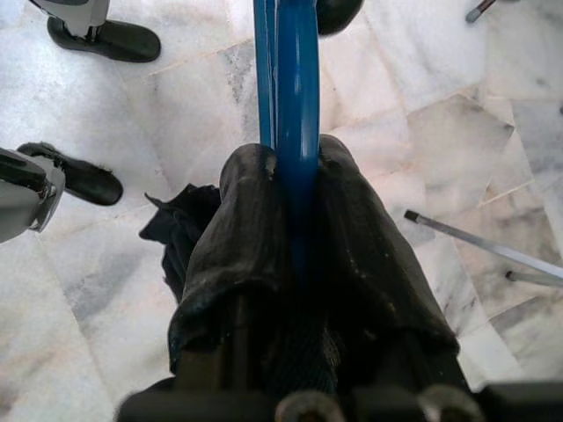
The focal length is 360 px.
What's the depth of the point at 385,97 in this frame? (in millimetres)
846 millimeters
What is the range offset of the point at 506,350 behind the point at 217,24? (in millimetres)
288 millimeters
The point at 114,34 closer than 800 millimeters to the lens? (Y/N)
Y
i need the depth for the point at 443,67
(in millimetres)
876 millimeters
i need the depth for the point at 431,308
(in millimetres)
72 millimeters
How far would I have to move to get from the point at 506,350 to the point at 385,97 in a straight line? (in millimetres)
797 millimeters
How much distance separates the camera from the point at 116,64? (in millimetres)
680 millimeters
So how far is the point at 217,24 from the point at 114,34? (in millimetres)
200 millimeters
